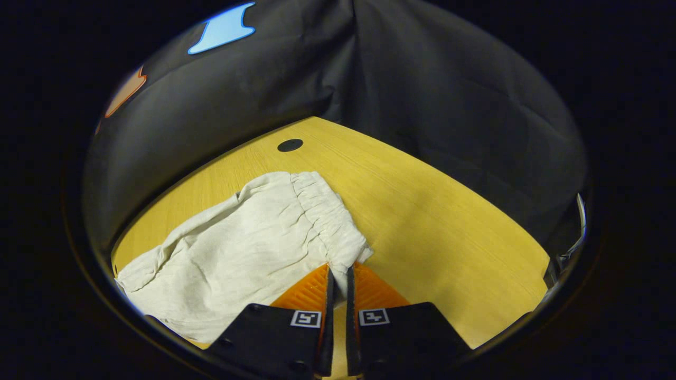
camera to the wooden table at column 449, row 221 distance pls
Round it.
18 centimeters.
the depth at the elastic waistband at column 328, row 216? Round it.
18 centimeters.
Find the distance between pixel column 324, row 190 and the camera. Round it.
21 centimeters.
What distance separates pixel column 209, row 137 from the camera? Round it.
30 centimeters.
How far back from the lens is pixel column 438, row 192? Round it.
22 centimeters.
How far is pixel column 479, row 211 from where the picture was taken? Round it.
19 centimeters.
